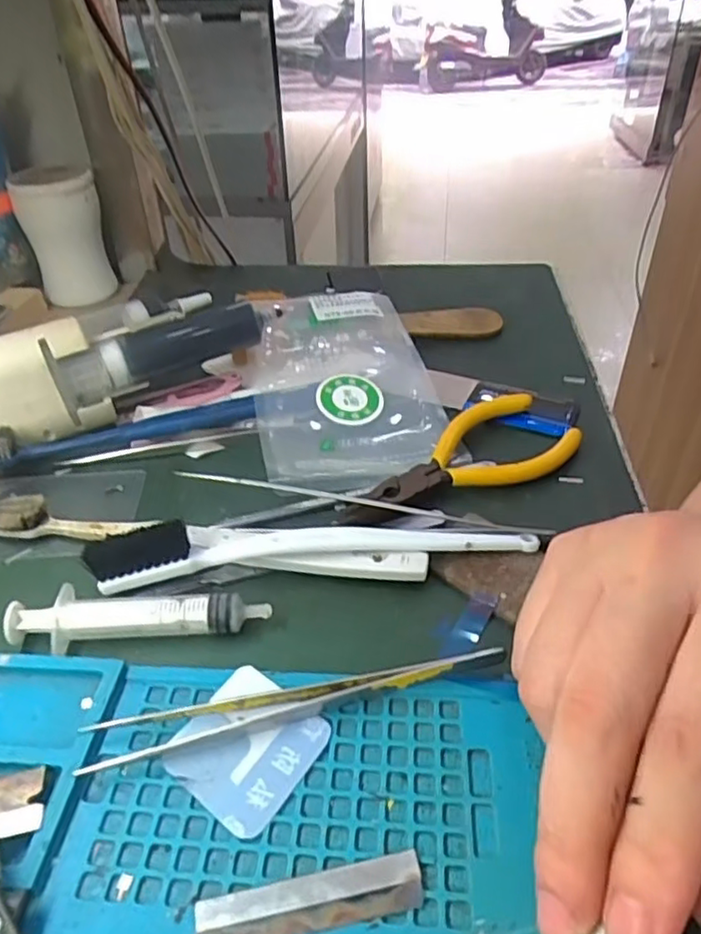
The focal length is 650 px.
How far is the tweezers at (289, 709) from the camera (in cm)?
20.8
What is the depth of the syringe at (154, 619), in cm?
23.2
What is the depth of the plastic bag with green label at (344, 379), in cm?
34.1
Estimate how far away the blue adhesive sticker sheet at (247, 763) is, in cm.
19.8
